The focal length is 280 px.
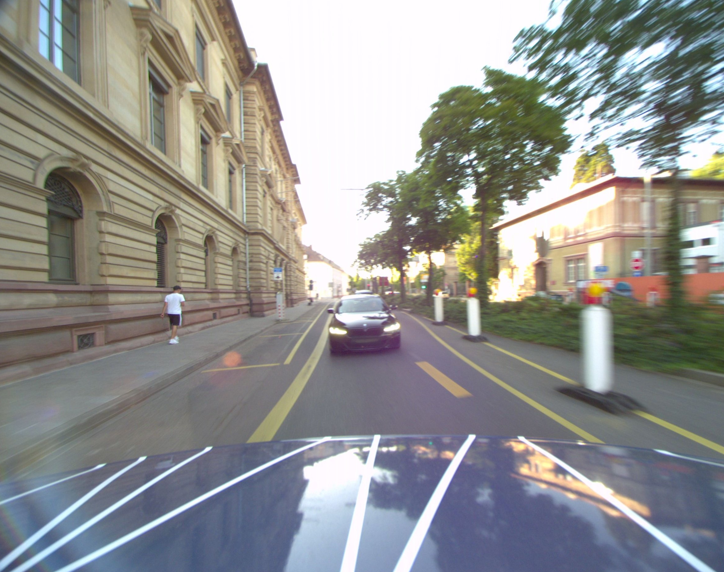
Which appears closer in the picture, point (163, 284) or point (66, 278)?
point (66, 278)

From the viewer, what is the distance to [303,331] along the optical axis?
41.6 feet

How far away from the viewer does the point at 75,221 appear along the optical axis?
7.12 meters

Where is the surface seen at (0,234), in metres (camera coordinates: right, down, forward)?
(-6.12, -0.87, 5.19)

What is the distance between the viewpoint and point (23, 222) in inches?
221

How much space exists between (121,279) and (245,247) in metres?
11.1

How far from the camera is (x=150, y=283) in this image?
358 inches

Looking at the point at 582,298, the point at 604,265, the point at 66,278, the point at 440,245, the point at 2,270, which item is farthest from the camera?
the point at 604,265

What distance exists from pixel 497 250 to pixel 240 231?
34.8m

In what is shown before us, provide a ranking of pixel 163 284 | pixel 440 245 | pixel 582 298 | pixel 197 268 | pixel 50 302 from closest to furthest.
pixel 50 302
pixel 163 284
pixel 197 268
pixel 440 245
pixel 582 298

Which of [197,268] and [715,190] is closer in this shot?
[197,268]

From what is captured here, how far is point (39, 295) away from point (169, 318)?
318cm

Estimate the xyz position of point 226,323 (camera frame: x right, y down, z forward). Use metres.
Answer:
(-6.76, 1.94, 14.54)

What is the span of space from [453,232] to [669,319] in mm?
12148

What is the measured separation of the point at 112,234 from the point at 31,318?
2.83 meters

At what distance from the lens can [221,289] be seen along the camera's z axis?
1478cm

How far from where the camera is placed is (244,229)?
58.5 ft

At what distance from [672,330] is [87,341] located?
1191 centimetres

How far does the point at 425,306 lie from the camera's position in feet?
56.9

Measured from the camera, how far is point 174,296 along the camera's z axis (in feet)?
29.4

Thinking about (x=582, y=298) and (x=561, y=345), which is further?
(x=582, y=298)

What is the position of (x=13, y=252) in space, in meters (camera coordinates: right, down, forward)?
(-6.19, -0.58, 5.41)

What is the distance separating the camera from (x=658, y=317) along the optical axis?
546 centimetres
